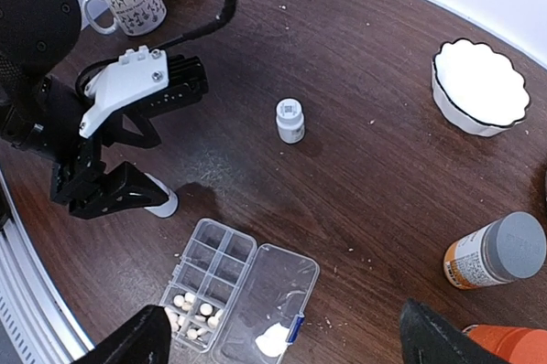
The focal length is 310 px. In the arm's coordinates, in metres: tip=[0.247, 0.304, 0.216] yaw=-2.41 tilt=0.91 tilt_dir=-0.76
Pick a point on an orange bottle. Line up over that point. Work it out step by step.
Orange bottle: at (501, 343)
Where the gripper would land: (304, 315)
Gap right in the picture ≈ 0.152 m
Gap up in the picture ≈ -0.043 m
Picture right, in the arm's axes = (cos(yaw), sin(yaw)) = (cos(-2.41), sin(-2.41)) = (-0.744, -0.668)
Picture up, in the arm's axes = (-sin(yaw), cos(yaw)) = (0.668, -0.744)
Move = gap right * picture right + gap up * picture up = 0.152 * (-0.744, -0.668) + (-0.043) * (0.668, -0.744) = (-0.142, -0.070) m
Goal = tip + move = (0.247, 0.304) + (-0.142, -0.070) = (0.105, 0.234) m
Length of the move = sqrt((-0.142)^2 + (-0.070)^2) = 0.158 m
Lined up before the move (within 0.02 m)? 0.158 >= 0.02, so no
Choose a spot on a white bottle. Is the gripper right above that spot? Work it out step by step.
White bottle: at (289, 114)
Where the gripper would land: (304, 315)
Gap right in the picture ≈ -0.007 m
Gap up in the picture ≈ 0.190 m
Picture right, in the arm's axes = (cos(yaw), sin(yaw)) = (cos(-2.41), sin(-2.41)) = (-0.744, -0.668)
Picture up, in the arm's axes = (-sin(yaw), cos(yaw)) = (0.668, -0.744)
Move = gap right * picture right + gap up * picture up = -0.007 * (-0.744, -0.668) + 0.190 * (0.668, -0.744) = (0.132, -0.137) m
Goal = tip + move = (0.247, 0.304) + (0.132, -0.137) = (0.379, 0.167) m
Length of the move = sqrt(0.132^2 + (-0.137)^2) = 0.190 m
Lined up (within 0.02 m)? 0.190 >= 0.02, so no
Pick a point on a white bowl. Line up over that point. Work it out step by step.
White bowl: at (481, 96)
Where the gripper would land: (304, 315)
Gap right in the picture ≈ 0.244 m
Gap up in the picture ≈ 0.236 m
Picture right, in the arm's axes = (cos(yaw), sin(yaw)) = (cos(-2.41), sin(-2.41)) = (-0.744, -0.668)
Picture up, in the arm's axes = (-sin(yaw), cos(yaw)) = (0.668, -0.744)
Move = gap right * picture right + gap up * picture up = 0.244 * (-0.744, -0.668) + 0.236 * (0.668, -0.744) = (-0.024, -0.339) m
Goal = tip + move = (0.247, 0.304) + (-0.024, -0.339) = (0.223, -0.035) m
Length of the move = sqrt((-0.024)^2 + (-0.339)^2) = 0.340 m
Lined up before the move (within 0.02 m)? 0.340 >= 0.02, so no
